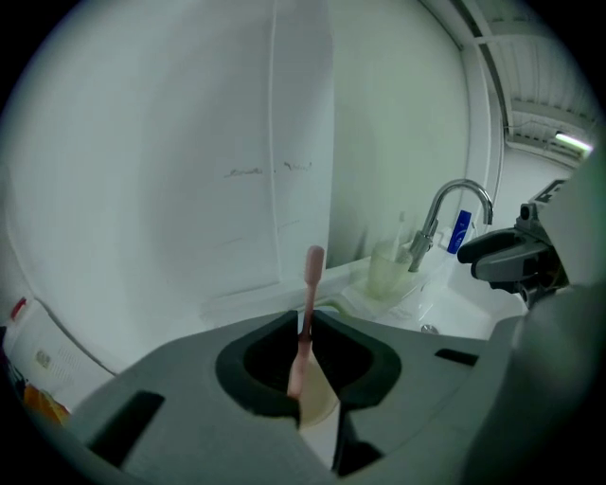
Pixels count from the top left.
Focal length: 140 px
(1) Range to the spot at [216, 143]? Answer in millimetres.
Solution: 140 mm
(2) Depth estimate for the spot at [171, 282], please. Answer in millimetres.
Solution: 189 mm
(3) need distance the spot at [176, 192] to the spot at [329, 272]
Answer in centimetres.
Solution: 29.3 cm
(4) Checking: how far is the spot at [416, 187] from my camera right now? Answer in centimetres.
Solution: 50.3 cm
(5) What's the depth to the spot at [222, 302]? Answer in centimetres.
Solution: 21.4 cm
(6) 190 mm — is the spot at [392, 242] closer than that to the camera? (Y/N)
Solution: N
